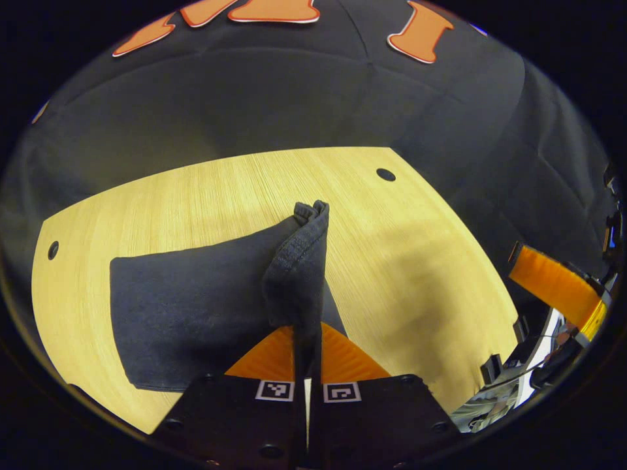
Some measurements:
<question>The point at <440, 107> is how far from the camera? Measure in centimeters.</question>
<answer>33.7 cm</answer>
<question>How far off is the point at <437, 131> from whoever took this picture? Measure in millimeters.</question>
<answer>406 mm</answer>
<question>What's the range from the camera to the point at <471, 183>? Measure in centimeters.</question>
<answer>58.5 cm</answer>
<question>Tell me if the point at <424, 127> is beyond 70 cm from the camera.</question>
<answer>nope</answer>
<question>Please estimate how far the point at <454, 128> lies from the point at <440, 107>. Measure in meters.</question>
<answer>0.085 m</answer>
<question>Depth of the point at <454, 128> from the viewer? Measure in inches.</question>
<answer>15.1 in</answer>
